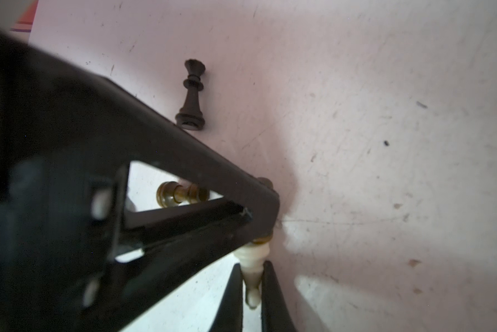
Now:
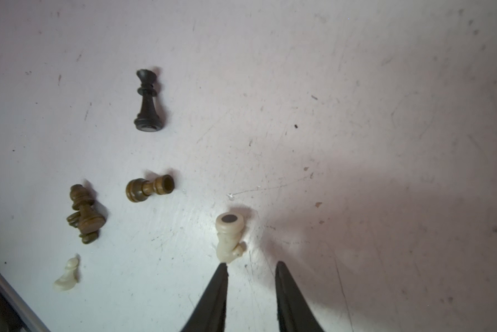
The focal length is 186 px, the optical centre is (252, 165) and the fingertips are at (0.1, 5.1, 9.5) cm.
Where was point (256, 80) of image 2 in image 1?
[331, 77]
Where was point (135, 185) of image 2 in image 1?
[167, 188]
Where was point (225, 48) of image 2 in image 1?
[292, 36]
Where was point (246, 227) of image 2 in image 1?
[294, 268]
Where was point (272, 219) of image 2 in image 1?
[334, 266]
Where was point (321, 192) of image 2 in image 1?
[420, 245]
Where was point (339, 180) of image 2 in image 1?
[458, 233]
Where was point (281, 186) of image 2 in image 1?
[353, 224]
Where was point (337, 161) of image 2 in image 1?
[456, 204]
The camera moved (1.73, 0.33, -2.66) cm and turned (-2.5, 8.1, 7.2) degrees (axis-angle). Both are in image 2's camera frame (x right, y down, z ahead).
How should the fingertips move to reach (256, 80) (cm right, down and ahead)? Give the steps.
Match in image 1: (331, 77)
Lens distortion: small
Without the rotation = (331, 77) rotated by (2.5, -8.1, -7.2) degrees = (291, 64)
Disparity in x = 291 − 256 = 35 px
Pixels from centre = 291 − 252 = 39 px
Depth = (focal length × move right − pixels from centre × move ahead) ÷ disparity = (186 × 1.73 − 39 × (-2.66)) ÷ 35 = (321.78 − (-103.74)) ÷ 35 = 425.52 ÷ 35 = 12.2 cm
Right of the camera ≈ 0.3 cm
Down from the camera ≈ -5.2 cm
Offset = (right, down, depth) − fingertips = (0.3, -5.2, 12.2) − (0.1, 5.1, 9.5) = (0.2, -10.3, 2.7) cm
Between the fingers? no
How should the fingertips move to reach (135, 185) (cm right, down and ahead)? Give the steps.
Match in image 1: (167, 188)
Lens distortion: small
Without the rotation = (167, 188) rotated by (2.5, -8.1, -7.2) degrees = (137, 194)
Disparity in y = 194 − 185 = 9 px, too small to triangulate
Estimated depth ≈ 13.4 cm
Right of the camera = (x − centre x) × depth ÷ focal length = (135 − 252) × 13.4 ÷ 186 = -8.4 cm
Down from the camera = (y − centre y) × depth ÷ focal length = (185 − 165) × 13.4 ÷ 186 = 1.4 cm
Offset = (right, down, depth) − fingertips = (-8.4, 1.4, 13.4) − (0.1, 5.1, 9.5) = (-8.5, -3.7, 3.9) cm
Between the fingers? no
